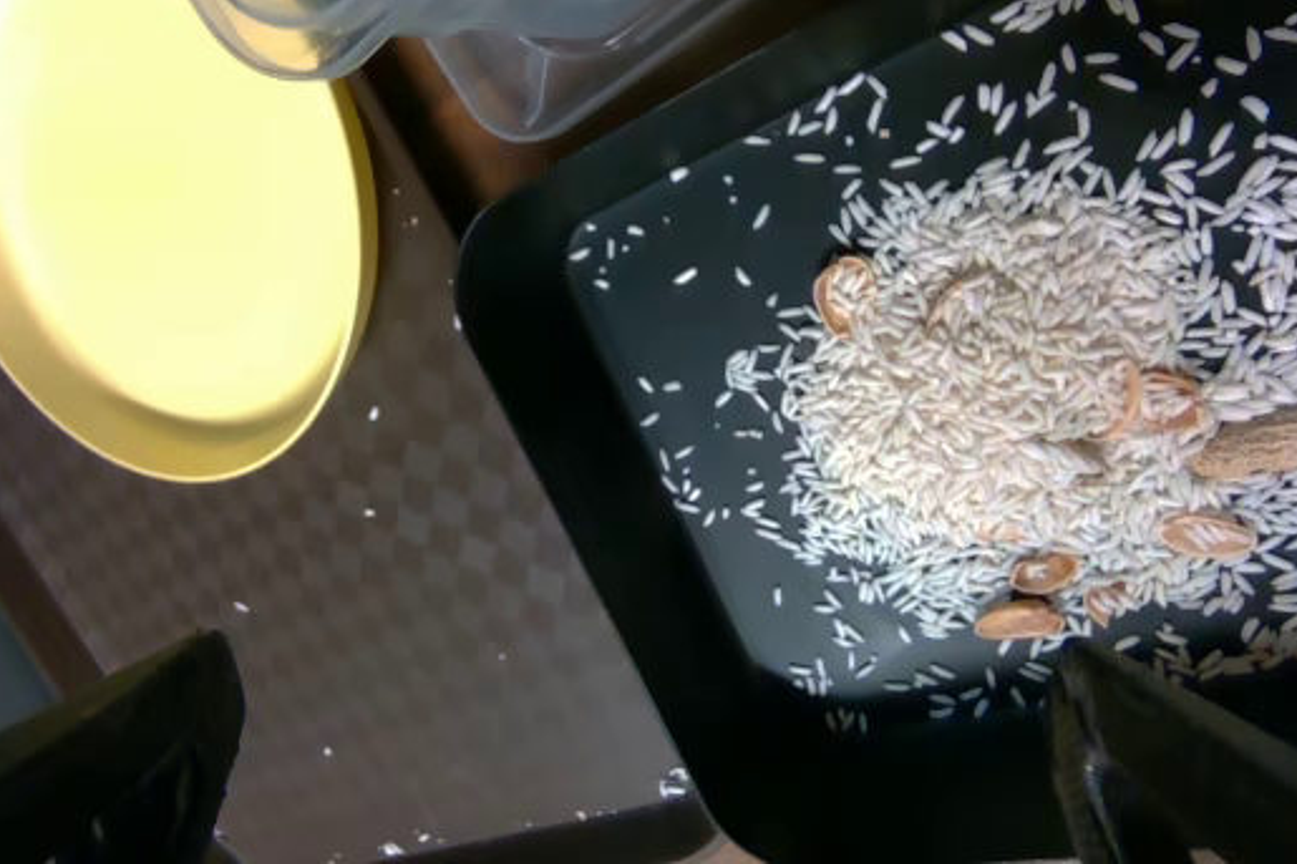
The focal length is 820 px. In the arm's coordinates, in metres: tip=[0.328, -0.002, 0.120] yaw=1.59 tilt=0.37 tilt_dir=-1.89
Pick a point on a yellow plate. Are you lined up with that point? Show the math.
Yellow plate: pixel (144, 180)
Where the gripper would land: (805, 402)
Gap right in the image ≈ -0.219 m
Gap up in the image ≈ 0.052 m
Image right, in the arm's axes = (cos(yaw), sin(yaw)) = (cos(1.59), sin(1.59)) = (-0.019, 1.000)
Image up, in the arm's axes = (-sin(yaw), cos(yaw)) = (-1.000, -0.019)
Move = gap right × image right + gap up × image up = -0.219 × (-0.019, 1.000) + 0.052 × (-1.000, -0.019) = (-0.048, -0.220) m
Target = tip + move = (0.328, -0.002) + (-0.048, -0.220) = (0.280, -0.222) m
Length of the move = √((-0.048)² + (-0.220)²) = 0.225 m
Lined up (within 0.02 m)? 0.225 ≥ 0.02, so no
